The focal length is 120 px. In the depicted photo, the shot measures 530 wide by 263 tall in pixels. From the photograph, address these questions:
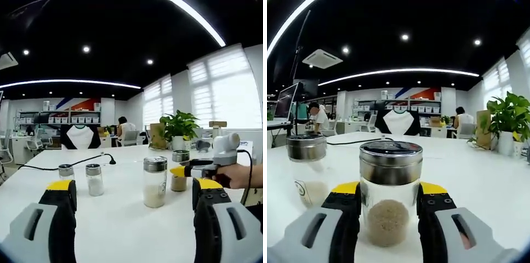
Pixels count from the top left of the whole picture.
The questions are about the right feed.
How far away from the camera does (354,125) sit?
3.423m

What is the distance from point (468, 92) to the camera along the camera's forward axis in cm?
458.5

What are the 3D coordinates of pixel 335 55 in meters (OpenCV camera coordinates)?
(-1.586, -1.961, 2.179)

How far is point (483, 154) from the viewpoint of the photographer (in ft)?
1.546

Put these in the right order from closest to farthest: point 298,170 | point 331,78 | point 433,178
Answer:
point 298,170 < point 433,178 < point 331,78

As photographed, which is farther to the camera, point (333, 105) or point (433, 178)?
point (333, 105)

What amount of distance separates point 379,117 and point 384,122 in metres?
0.075

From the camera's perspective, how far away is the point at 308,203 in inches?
3.56

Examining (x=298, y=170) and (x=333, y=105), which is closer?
(x=298, y=170)

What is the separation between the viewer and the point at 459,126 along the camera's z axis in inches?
92.62

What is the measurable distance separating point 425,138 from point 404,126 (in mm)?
317

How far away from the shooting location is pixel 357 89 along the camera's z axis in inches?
215.97

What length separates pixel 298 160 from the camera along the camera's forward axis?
0.282 ft

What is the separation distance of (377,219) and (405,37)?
254.4cm

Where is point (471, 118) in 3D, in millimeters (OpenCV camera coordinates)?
(1687, -304, 2286)

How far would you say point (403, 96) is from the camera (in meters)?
5.265

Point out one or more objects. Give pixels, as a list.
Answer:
- white table (489,181)
- small glass seasoning bottle (390,216)

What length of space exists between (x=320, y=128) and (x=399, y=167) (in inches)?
97.48
